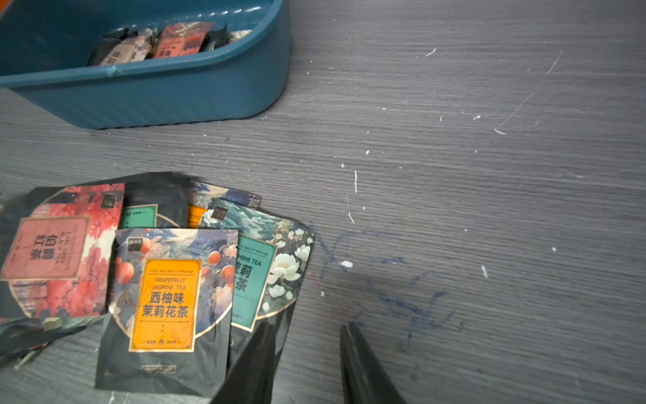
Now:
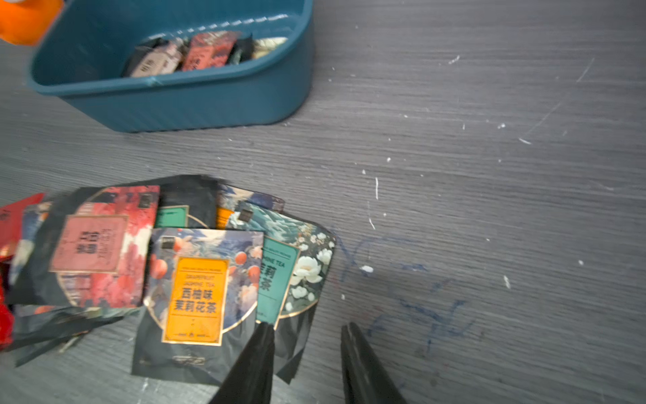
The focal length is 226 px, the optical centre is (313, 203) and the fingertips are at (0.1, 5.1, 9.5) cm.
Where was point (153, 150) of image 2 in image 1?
[122, 147]
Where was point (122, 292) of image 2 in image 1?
[83, 299]
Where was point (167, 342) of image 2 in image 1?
[134, 351]
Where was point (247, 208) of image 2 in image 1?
[221, 206]
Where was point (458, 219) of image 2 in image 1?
[436, 210]
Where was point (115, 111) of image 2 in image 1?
[76, 105]
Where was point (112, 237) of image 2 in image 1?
[71, 241]
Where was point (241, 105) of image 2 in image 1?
[214, 97]
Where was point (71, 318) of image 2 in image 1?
[26, 331]
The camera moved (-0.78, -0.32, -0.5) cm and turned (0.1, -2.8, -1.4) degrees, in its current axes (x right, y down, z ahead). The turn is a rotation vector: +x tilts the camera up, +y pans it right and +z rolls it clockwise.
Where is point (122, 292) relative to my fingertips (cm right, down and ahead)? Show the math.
In image 1: (83, 299)
Lens distortion: small
Corrected for the turn = (83, 299) rotated by (-0.1, 2.8, 1.4) degrees = (102, 290)
Shift in x = 102 - 122 = -20 px
Pixels from centre = 102 - 313 = -211 px
Depth = (focal length · move right - pixels from centre · move ahead) / shift = (226 · (-0.78) - (-211) · (-0.5)) / (-20) = (-176.28 - 105.5) / (-20) = -281.78 / (-20) = 14.1 cm
Right of the camera ≈ -12.0 cm
Down from the camera ≈ 5.2 cm
Offset = (right, down, depth) - fingertips = (-12.0, 5.2, 14.1) - (0.1, 5.1, 9.5) = (-12.1, 0.1, 4.6) cm
Would the fingertips close on that exact spot? no
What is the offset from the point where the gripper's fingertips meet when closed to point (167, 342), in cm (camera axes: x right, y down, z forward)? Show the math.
In image 1: (134, 351)
Lens distortion: small
Corrected for the turn = (134, 351) rotated by (-0.1, 2.8, 1.4) degrees = (148, 342)
Shift in x = 148 - 167 = -19 px
Pixels from centre = 148 - 313 = -165 px
Depth = (focal length · move right - pixels from centre · move ahead) / shift = (226 · (-0.78) - (-165) · (-0.5)) / (-19) = (-176.28 - 82.5) / (-19) = -258.78 / (-19) = 13.6 cm
Right of the camera ≈ -8.8 cm
Down from the camera ≈ 7.8 cm
Offset = (right, down, depth) - fingertips = (-8.8, 7.8, 13.6) - (0.1, 5.1, 9.5) = (-8.9, 2.7, 4.1) cm
Would the fingertips close on that exact spot? no
